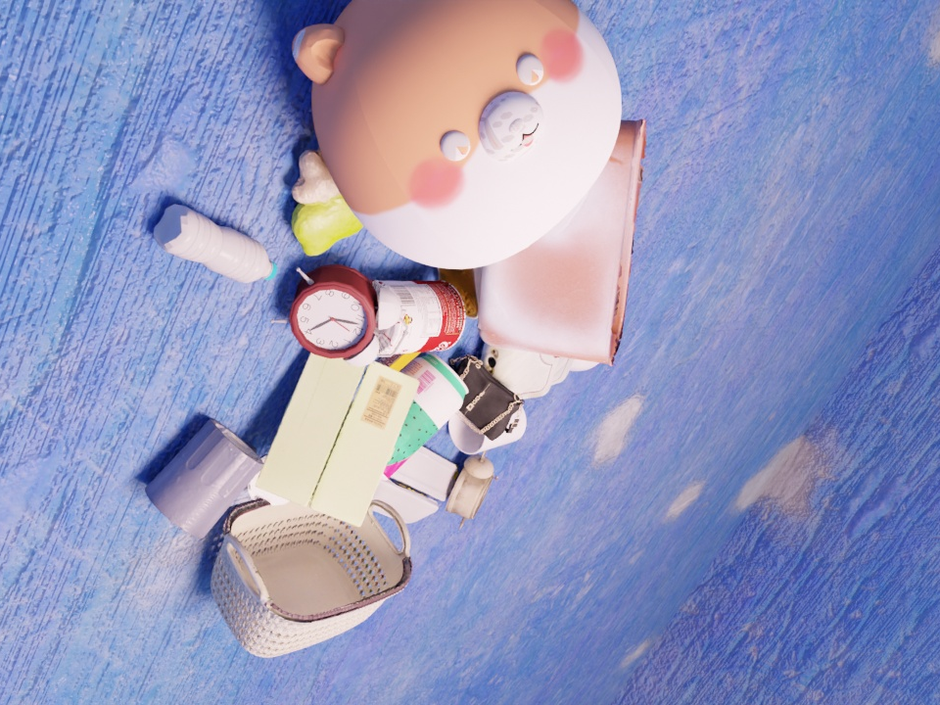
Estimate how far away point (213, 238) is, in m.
0.824
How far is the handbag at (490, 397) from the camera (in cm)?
122.7
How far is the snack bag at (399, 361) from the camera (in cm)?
113.4
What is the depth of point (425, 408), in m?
1.114
